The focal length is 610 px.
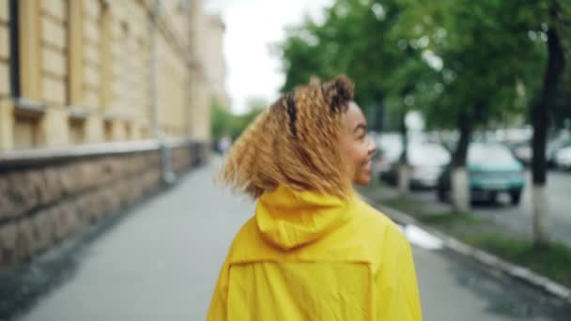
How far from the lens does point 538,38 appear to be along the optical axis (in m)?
7.67

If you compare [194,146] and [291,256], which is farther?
[194,146]

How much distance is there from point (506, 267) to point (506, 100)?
3.89 m

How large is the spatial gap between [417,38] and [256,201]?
27.9 feet

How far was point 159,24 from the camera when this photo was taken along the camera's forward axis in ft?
65.2

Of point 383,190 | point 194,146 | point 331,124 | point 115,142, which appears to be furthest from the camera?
point 194,146

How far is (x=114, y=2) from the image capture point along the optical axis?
12.8 meters

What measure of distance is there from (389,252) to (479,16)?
6922 mm

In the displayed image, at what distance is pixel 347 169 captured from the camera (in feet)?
5.07

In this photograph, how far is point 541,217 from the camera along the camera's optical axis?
743 cm

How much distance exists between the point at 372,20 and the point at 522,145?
2561 centimetres

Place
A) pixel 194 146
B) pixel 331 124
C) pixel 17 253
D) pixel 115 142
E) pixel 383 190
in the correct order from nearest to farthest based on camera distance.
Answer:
pixel 331 124
pixel 17 253
pixel 115 142
pixel 383 190
pixel 194 146

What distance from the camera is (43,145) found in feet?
27.5

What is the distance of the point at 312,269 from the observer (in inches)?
59.5

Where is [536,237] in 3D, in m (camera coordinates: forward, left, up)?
(7.51, -3.07, -0.95)

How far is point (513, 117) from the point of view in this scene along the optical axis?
36.4 ft

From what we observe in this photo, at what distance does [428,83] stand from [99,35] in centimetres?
621

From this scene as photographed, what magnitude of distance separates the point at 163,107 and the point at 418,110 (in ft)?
41.4

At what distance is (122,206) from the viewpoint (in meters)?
12.4

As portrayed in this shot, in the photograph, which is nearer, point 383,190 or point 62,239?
point 62,239

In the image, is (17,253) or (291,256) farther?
(17,253)

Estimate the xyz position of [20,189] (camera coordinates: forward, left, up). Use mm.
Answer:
(6543, 2829, -305)

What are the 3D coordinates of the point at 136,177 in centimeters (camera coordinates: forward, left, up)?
(1424, 345, -40)
